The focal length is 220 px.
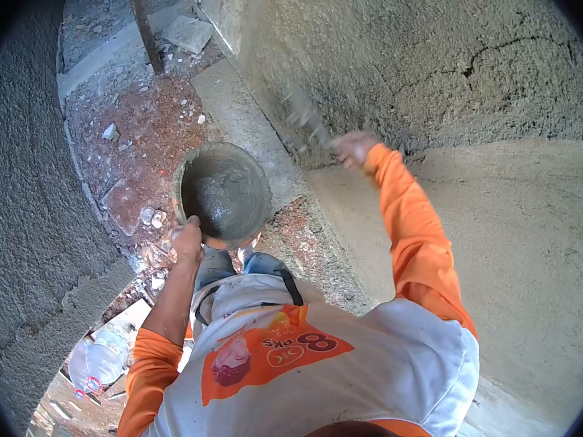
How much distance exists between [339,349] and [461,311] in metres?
0.17

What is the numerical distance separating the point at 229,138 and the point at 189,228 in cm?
88.2

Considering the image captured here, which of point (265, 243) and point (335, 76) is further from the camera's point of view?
point (265, 243)

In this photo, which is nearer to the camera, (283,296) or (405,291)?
(405,291)

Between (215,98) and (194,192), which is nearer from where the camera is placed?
(194,192)

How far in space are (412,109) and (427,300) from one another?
0.38 meters

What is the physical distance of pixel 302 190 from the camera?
1245mm

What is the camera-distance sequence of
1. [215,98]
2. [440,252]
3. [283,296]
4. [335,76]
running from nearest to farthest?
[440,252] < [283,296] < [335,76] < [215,98]

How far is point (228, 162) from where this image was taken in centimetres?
56.5

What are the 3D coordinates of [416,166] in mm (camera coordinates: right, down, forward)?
(294, -124, 459)

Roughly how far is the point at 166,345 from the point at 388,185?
484 mm

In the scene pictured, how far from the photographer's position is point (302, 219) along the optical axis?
1291 millimetres

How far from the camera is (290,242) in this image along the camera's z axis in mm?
1306

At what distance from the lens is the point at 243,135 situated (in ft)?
3.75

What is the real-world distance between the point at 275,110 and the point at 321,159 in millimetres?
376

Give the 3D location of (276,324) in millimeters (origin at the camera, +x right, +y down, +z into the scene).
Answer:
(-21, 150, 293)

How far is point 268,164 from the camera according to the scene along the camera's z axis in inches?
47.32

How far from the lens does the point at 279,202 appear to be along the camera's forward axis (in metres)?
1.24

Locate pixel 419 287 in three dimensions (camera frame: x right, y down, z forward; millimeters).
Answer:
(181, 96, 268)

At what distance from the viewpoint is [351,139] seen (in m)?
0.44

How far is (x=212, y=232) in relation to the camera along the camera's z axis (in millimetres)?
597

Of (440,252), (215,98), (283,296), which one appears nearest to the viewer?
(440,252)

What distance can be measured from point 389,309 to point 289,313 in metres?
0.15
